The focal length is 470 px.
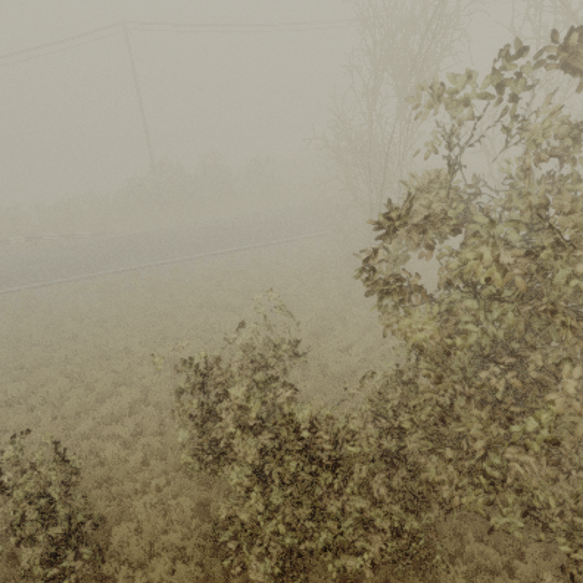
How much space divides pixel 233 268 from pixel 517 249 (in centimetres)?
1937

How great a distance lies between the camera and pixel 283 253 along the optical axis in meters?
24.7

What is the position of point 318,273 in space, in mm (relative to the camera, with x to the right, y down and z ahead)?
(1132, -714, 21581)

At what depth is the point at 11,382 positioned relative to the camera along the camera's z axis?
15.3m

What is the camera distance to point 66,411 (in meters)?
13.1

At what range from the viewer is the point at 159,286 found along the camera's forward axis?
73.6 ft

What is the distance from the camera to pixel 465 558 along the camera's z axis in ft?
27.7

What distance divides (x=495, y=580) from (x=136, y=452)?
8.00 m

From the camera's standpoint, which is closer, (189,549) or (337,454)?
(337,454)

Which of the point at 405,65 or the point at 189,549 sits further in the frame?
the point at 405,65

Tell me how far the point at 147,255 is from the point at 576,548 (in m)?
24.1

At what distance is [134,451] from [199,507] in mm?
2488

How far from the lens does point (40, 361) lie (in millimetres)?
15739

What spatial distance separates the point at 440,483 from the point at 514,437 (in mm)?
3520

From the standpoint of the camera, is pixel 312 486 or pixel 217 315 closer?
pixel 312 486

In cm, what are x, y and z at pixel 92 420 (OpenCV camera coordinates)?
(-565, 364, 1250)

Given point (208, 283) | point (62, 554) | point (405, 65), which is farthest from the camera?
point (208, 283)

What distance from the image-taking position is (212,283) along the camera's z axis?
72.2 ft

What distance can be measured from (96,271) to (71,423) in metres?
13.6

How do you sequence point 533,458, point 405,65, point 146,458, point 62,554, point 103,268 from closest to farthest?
point 533,458 < point 62,554 < point 146,458 < point 405,65 < point 103,268
